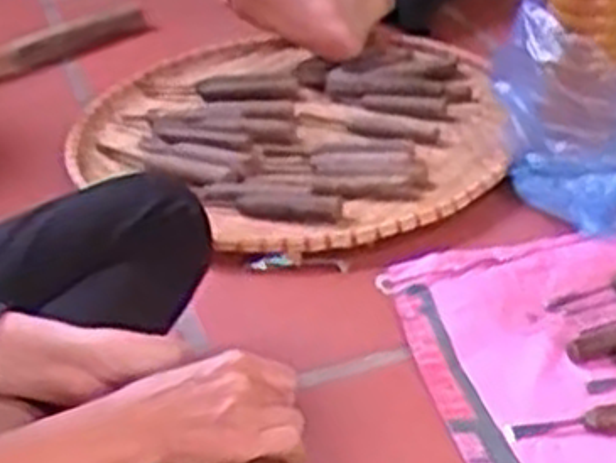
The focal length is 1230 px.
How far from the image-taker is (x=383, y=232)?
3.856 ft

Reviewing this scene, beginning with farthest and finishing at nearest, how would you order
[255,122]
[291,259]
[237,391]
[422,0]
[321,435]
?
[422,0], [255,122], [291,259], [321,435], [237,391]

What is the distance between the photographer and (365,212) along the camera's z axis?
1.193 metres

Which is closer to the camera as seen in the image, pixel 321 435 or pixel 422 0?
pixel 321 435

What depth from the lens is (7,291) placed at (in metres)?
0.898

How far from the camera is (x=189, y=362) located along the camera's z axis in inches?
31.70

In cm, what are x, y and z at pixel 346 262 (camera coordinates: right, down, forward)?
(3.6, 2.9, 113.6)

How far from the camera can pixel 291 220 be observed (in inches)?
46.95

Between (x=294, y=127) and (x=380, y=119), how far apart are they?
0.307 ft

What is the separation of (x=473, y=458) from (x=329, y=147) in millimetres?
459

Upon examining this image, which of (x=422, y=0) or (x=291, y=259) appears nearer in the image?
(x=291, y=259)

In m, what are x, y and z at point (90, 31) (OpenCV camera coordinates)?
(-0.258, -0.237, 1.491)

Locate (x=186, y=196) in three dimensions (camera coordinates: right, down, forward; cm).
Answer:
(-9.1, -2.6, 93.9)

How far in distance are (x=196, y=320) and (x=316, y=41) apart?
1.801 ft

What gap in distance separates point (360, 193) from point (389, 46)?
336mm

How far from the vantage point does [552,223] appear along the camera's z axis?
46.36 inches

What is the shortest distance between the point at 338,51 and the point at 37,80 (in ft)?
1.167

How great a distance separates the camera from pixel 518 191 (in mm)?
1199

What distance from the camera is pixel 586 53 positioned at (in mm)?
1152

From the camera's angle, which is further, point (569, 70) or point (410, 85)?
point (410, 85)

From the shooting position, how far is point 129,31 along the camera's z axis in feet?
4.923

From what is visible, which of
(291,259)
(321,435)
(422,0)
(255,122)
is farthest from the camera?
(422,0)

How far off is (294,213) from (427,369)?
0.257 m
